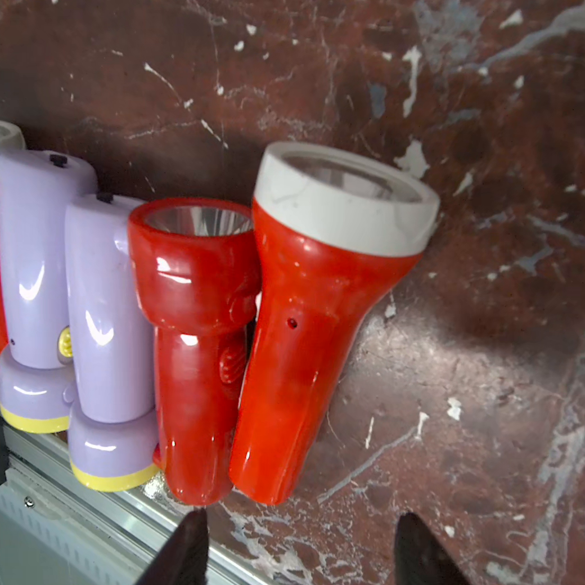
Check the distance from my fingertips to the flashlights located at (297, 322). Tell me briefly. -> I estimate 49 millimeters.
